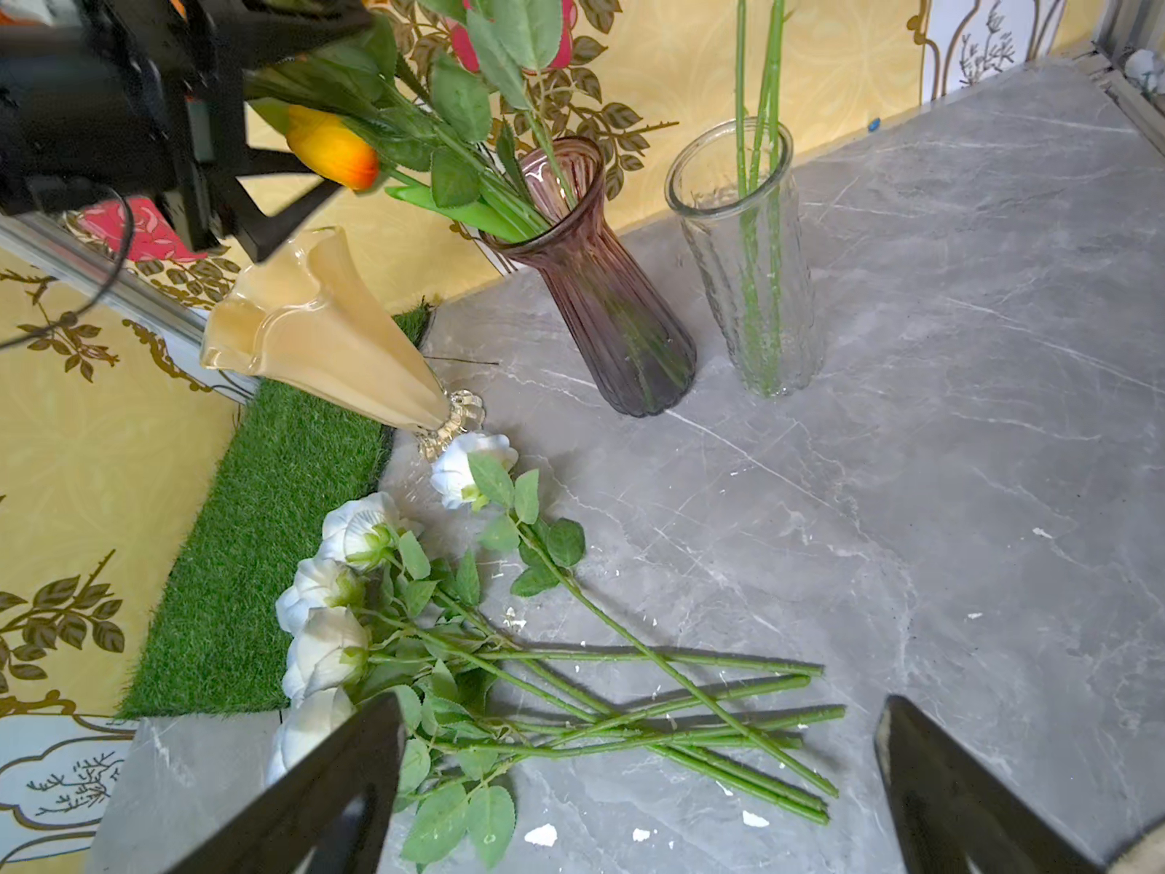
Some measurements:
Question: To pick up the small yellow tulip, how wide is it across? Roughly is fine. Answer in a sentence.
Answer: Side to side, the width of the small yellow tulip is about 27 mm.

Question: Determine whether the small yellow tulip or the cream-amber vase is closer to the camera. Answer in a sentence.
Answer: In this photo, of the small yellow tulip and the cream-amber vase, the one closer to the camera is the small yellow tulip.

